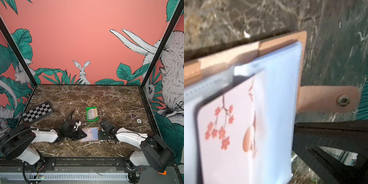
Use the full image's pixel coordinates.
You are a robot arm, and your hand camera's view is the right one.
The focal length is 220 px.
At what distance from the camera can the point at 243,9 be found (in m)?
0.102

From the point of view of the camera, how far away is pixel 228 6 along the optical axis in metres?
0.092

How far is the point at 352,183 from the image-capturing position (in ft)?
0.607

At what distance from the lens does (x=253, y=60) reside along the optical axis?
0.353 ft

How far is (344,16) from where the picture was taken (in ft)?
0.895

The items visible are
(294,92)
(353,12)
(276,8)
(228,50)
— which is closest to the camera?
(228,50)

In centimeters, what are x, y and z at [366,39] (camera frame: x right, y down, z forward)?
(15.0, -8.6, 45.3)

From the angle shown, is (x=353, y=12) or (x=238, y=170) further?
(x=353, y=12)

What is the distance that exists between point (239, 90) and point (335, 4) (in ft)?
0.564

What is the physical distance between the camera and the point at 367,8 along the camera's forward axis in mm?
389

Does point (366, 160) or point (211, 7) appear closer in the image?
point (211, 7)

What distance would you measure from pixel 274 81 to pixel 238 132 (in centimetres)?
3.9

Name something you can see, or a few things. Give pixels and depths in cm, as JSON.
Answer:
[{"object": "whitish credit card", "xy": [231, 146], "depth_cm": 9.2}]

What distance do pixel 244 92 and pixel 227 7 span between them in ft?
0.112

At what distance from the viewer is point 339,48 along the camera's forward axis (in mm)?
288

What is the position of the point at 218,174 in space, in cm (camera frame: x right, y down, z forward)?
(-2.4, 3.2, 8.6)

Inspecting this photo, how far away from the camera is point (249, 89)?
100 millimetres
